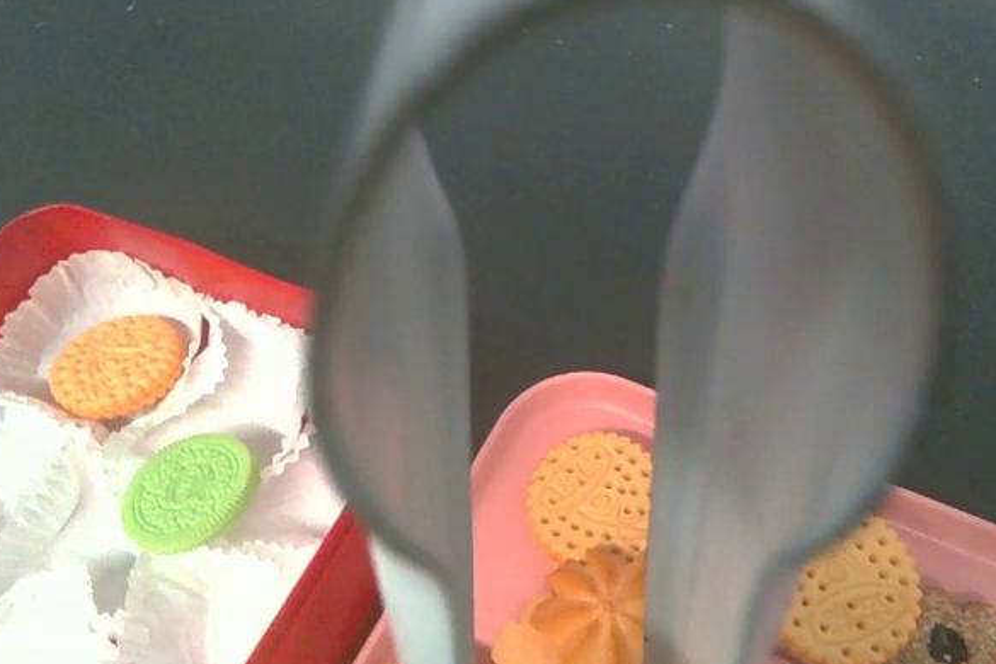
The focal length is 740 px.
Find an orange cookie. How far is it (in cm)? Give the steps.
Pixel: (116, 368)
Edge pixels: (50, 385), (186, 351)
Size in pixels = sqrt((186 - 50)^2 + (385 - 351)^2) = 140 px
True size ≈ 5.0 cm
Distance from the camera = focal length * true size / size in pixels = 740 * 5.0 / 140 = 26.4 cm
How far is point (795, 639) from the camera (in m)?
0.20
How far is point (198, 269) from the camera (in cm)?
27.0
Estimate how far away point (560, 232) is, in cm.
31.9
